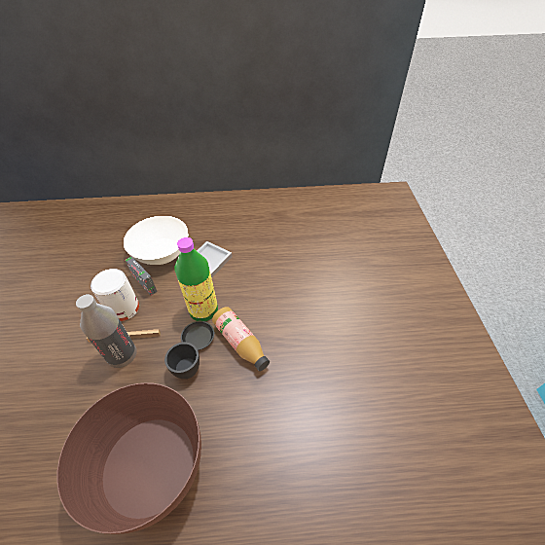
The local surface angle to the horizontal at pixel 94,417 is 83°.
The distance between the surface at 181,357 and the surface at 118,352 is 12.6 centimeters.
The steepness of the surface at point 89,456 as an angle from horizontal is 71°.
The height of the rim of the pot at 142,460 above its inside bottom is 10.4 centimeters.
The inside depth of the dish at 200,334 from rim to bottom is 1.0 centimeters.
